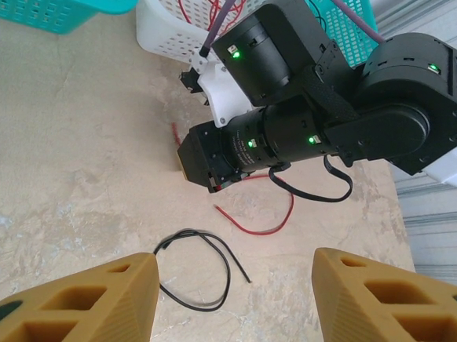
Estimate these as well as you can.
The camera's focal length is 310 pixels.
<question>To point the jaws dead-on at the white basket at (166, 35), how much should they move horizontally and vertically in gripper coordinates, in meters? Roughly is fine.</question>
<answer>Left: 0.07 meters, up: 0.04 meters</answer>
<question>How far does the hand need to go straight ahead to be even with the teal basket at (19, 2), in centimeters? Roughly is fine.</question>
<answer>21 centimeters</answer>
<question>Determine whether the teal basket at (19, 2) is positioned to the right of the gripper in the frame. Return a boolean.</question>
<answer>False</answer>
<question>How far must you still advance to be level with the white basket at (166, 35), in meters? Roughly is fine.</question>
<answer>0.28 meters</answer>
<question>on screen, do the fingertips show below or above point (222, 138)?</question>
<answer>Below</answer>
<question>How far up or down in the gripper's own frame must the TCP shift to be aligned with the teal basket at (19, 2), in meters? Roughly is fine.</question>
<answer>Up: 0.07 meters</answer>
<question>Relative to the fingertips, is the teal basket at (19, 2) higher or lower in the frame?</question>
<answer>Higher</answer>
